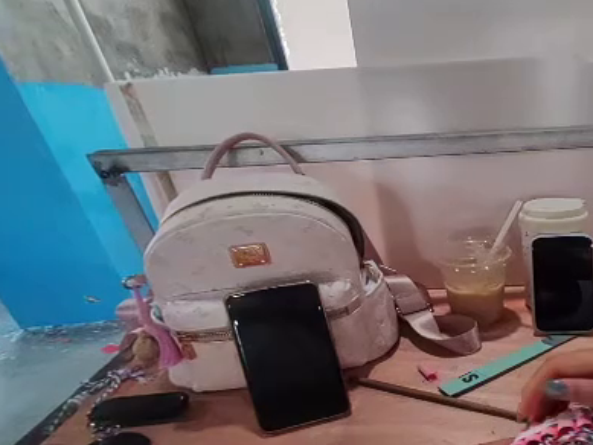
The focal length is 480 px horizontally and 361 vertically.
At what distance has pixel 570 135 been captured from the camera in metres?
0.505

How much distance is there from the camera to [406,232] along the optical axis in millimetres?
679

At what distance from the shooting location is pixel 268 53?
385.7 cm

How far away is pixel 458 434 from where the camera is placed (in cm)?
38.3

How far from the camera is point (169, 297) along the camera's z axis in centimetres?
49.8

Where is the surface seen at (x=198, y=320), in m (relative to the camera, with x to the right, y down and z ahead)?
(-0.078, 0.115, 0.482)

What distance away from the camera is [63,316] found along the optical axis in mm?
3021

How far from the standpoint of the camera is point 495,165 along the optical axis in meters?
0.601

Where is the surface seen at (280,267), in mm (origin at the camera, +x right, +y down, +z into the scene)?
(-11, 55, 483)

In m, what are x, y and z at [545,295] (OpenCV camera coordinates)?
(0.386, 0.157, 0.699)

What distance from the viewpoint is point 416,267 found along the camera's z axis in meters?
0.695

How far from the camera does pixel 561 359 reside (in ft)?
0.798
